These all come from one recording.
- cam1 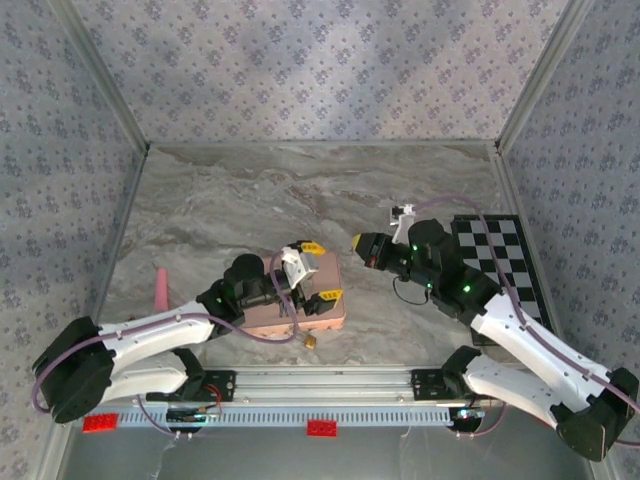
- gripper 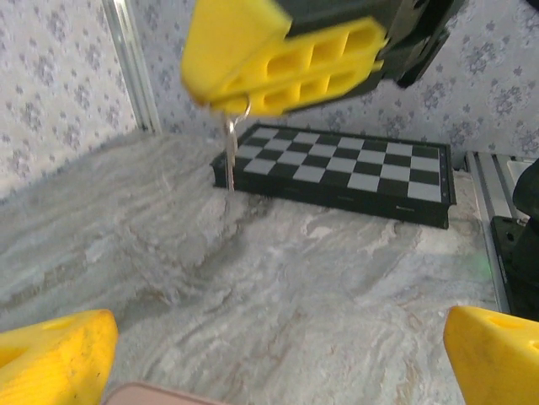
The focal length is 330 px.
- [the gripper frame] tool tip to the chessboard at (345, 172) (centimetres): 41.2
